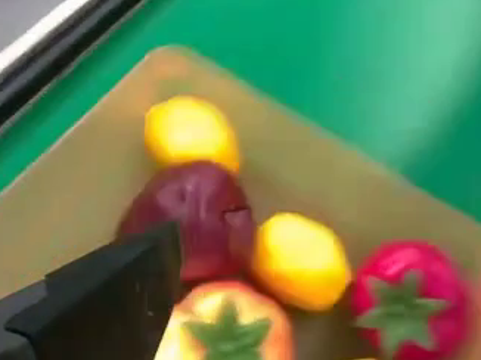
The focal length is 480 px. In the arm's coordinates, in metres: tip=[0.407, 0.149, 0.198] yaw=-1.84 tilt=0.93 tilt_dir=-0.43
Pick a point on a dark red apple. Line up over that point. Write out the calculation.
Dark red apple: at (196, 216)
Going straight down, the gripper lands at: (274, 356)
Error right in the image ≈ -0.044 m
Error up in the image ≈ 0.067 m
Image right, in the arm's axes = (cos(yaw), sin(yaw)) = (cos(-1.84), sin(-1.84)) = (-0.266, -0.964)
Image up, in the arm's axes = (-sin(yaw), cos(yaw)) = (0.964, -0.266)
Move = error right × image right + error up × image up = -0.044 × (-0.266, -0.964) + 0.067 × (0.964, -0.266) = (0.076, 0.025) m
New position = tip + move = (0.407, 0.149) + (0.076, 0.025) = (0.483, 0.174) m
Distance to move = √(0.076² + 0.025²) = 0.080 m
Lined up before the move (within 0.02 m)? 0.080 ≥ 0.02, so no
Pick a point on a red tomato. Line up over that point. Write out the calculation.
Red tomato: at (403, 301)
Going straight down, the gripper lands at: (274, 356)
Error right in the image ≈ 0.068 m
Error up in the image ≈ 0.030 m
Image right, in the arm's axes = (cos(yaw), sin(yaw)) = (cos(-1.84), sin(-1.84)) = (-0.266, -0.964)
Image up, in the arm's axes = (-sin(yaw), cos(yaw)) = (0.964, -0.266)
Move = error right × image right + error up × image up = 0.068 × (-0.266, -0.964) + 0.030 × (0.964, -0.266) = (0.011, -0.074) m
New position = tip + move = (0.407, 0.149) + (0.011, -0.074) = (0.418, 0.075) m
Distance to move = √(0.011² + (-0.074)²) = 0.075 m
Lined up before the move (within 0.02 m)? 0.075 ≥ 0.02, so no
